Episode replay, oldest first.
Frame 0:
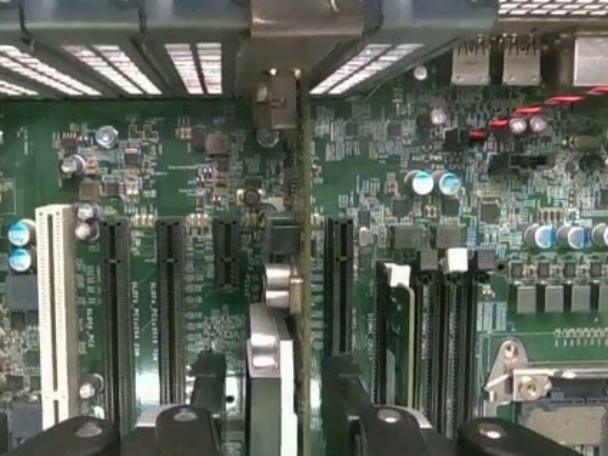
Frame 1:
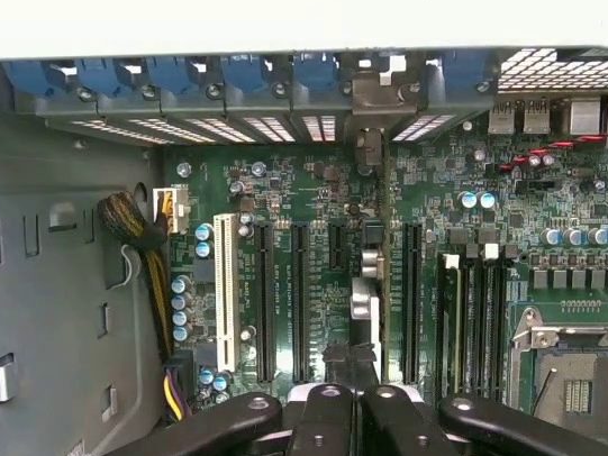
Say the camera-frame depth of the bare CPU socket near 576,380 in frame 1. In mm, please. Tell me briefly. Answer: Roughly 242 millimetres from the viewpoint.
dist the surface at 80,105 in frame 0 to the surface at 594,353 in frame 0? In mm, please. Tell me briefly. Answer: About 217 millimetres apart.
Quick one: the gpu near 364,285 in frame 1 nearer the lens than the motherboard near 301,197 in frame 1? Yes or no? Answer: Yes
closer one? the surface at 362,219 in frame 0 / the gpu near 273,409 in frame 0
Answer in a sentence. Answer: The gpu near 273,409 in frame 0 is closer to the camera.
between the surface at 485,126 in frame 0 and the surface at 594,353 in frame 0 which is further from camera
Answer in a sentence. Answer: The surface at 594,353 in frame 0, it's more distant.
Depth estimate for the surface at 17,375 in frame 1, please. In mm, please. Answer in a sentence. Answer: I'd estimate 147 millimetres.
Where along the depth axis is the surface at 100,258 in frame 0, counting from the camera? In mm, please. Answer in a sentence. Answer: That's 201 millimetres.
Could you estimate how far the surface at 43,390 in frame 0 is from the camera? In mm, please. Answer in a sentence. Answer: The camera is 193 millimetres from the surface at 43,390 in frame 0.
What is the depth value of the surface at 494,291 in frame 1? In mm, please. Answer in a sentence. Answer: I'd say 240 millimetres.
